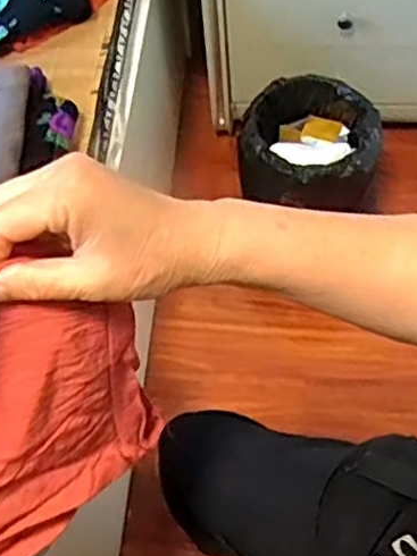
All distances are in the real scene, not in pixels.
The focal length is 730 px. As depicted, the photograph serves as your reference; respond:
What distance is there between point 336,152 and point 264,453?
67.1 cm

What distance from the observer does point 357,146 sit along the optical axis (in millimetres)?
1161

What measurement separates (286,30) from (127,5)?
0.271 m

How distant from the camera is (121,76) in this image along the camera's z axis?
3.601ft

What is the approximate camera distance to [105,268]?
1.197 feet

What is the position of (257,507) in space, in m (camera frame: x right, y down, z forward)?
(0.045, 0.211, 0.649)

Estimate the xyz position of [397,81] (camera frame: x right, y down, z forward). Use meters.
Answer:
(0.352, -0.363, 1.371)

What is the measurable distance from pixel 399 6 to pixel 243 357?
0.671m

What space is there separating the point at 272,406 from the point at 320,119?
486mm

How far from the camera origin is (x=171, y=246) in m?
0.370

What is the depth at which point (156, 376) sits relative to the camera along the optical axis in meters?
1.213

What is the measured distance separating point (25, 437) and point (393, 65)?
1154mm

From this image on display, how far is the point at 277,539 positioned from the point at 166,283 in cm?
35.8

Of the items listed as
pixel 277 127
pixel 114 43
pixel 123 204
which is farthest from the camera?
pixel 277 127

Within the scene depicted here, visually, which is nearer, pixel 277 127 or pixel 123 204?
pixel 123 204

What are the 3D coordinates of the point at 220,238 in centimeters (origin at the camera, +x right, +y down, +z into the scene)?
(0.7, -1.9, 37.9)

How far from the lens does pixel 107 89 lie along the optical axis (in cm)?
106.1

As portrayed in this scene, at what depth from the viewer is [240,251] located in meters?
0.379

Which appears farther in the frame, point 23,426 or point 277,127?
point 277,127

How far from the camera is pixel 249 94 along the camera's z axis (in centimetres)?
141.0

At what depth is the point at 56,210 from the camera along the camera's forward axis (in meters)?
0.352

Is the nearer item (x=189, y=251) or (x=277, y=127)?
(x=189, y=251)

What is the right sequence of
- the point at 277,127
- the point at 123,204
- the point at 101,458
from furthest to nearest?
the point at 277,127
the point at 101,458
the point at 123,204
